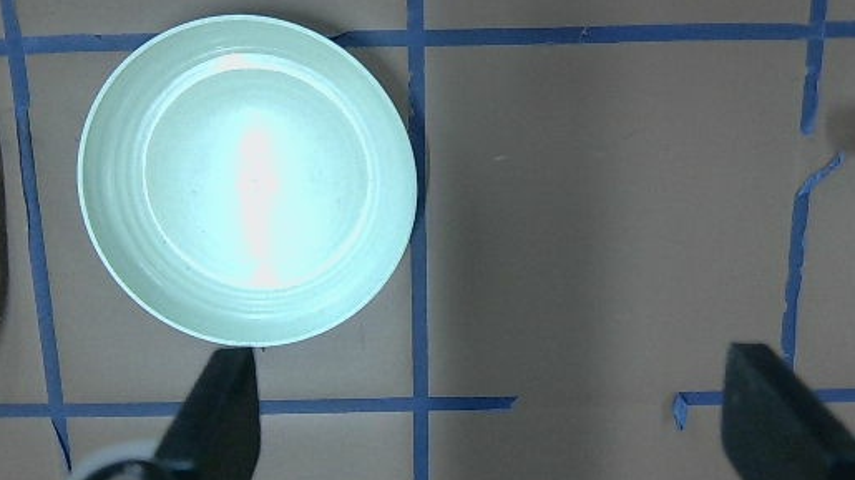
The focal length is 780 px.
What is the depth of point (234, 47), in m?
0.448
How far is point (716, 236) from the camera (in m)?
0.487
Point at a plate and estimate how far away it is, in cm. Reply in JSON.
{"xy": [248, 170], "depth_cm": 47.0}
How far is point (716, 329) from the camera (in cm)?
50.1
